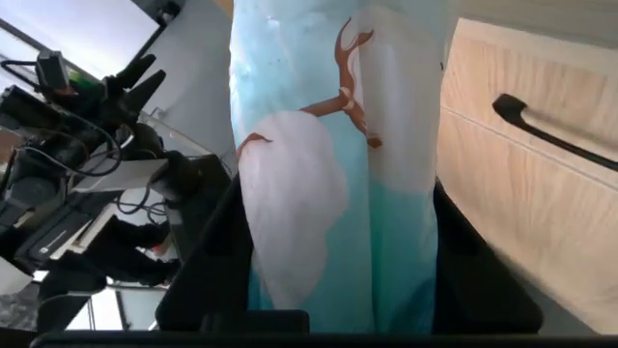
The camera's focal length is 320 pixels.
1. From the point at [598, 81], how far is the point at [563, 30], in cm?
3.5cm.
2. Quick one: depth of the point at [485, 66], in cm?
24.2cm.
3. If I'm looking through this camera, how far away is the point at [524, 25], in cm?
19.9cm.
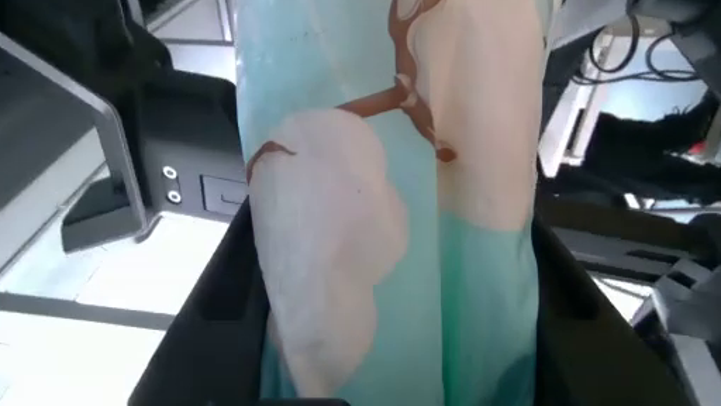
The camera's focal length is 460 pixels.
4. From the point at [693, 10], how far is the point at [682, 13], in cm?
1.0cm.
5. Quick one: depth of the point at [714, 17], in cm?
48.6cm.
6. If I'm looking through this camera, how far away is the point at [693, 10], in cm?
49.5cm.
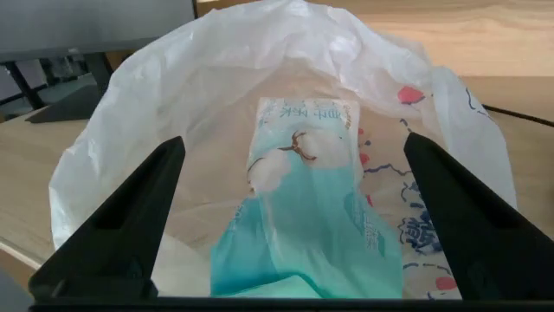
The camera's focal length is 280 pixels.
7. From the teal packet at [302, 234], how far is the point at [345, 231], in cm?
2.3cm.
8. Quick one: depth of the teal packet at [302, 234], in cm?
14.5cm.
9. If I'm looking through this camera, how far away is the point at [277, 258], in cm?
14.4cm.
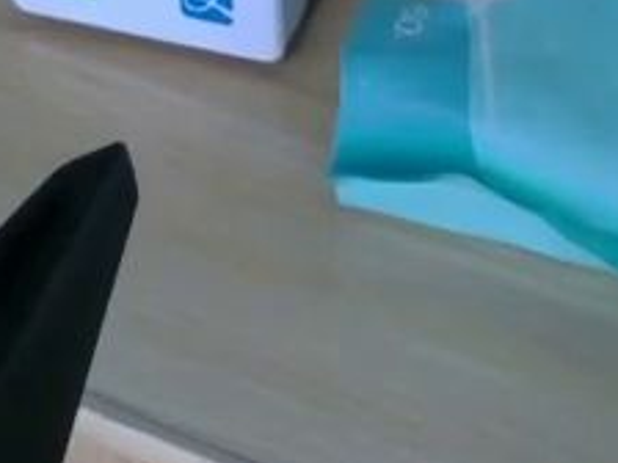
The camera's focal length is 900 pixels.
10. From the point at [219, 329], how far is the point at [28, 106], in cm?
10.7cm.
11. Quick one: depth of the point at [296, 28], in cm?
31.7cm.
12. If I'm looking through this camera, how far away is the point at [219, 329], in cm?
24.9cm.
